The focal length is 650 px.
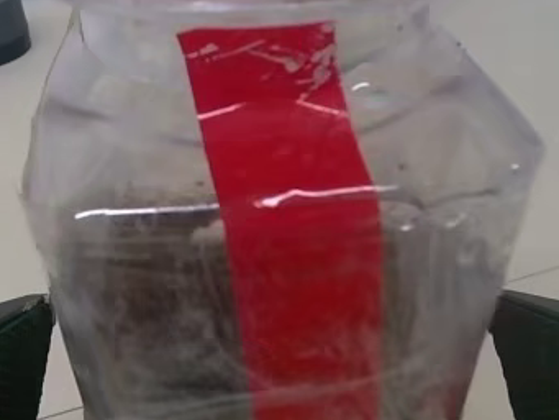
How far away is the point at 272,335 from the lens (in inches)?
2.53

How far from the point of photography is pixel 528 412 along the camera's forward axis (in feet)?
0.288

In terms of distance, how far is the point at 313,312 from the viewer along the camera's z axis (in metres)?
0.066

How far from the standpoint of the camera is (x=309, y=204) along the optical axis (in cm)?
6.8

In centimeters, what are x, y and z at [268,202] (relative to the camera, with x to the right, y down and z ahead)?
(-0.1, -0.1, 6.9)

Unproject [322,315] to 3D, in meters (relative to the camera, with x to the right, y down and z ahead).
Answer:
(0.004, 0.011, 0.067)

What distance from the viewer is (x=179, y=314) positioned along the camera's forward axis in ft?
0.205

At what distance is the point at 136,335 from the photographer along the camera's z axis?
2.56 inches

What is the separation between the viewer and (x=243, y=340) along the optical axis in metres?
0.063

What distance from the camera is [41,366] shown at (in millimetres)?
87

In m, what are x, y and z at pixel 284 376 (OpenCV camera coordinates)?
(0.001, 0.017, 0.067)

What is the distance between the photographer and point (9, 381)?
7.6cm
